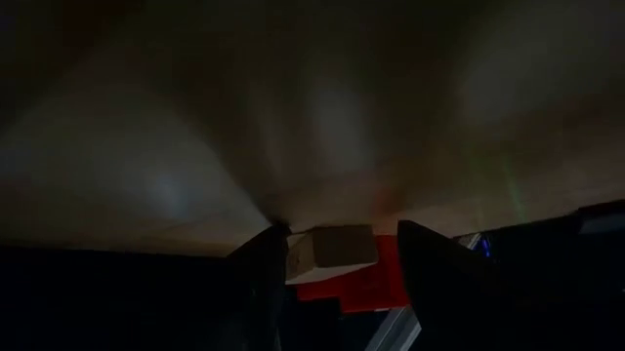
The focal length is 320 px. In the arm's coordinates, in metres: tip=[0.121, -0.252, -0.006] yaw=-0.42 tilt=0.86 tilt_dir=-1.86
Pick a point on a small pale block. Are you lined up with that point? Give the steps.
Small pale block: at (342, 248)
Spot straight below the gripper: (342, 223)
Offset right in the picture ≈ 0.000 m
Offset up in the picture ≈ -0.007 m
Picture right, in the arm's axes = (cos(yaw), sin(yaw)) = (cos(-0.42), sin(-0.42)) = (0.913, -0.408)
Picture up, in the arm's axes = (-sin(yaw), cos(yaw)) = (0.408, 0.913)
Move = offset right * picture right + offset up * picture up = 0.000 * (0.913, -0.408) + (-0.007) * (0.408, 0.913) = (-0.003, -0.006) m
New position = tip + move = (0.121, -0.252) + (-0.003, -0.006) = (0.118, -0.258) m
Length of the move = sqrt((-0.003)^2 + (-0.006)^2) = 0.007 m
Lined up (within 0.02 m)? 0.007 < 0.02, so yes
